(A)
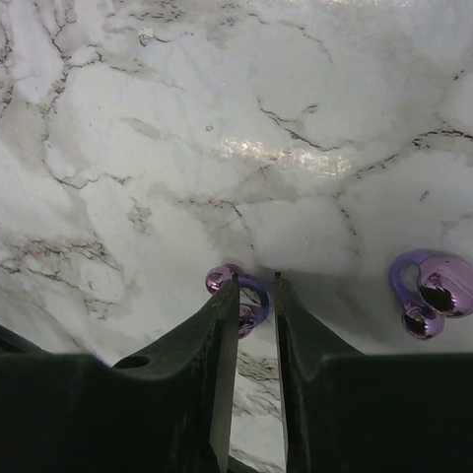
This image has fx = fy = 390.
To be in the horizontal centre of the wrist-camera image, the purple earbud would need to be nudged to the left.
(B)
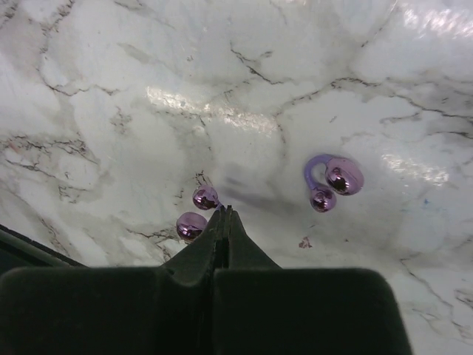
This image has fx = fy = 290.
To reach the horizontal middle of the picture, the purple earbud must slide left.
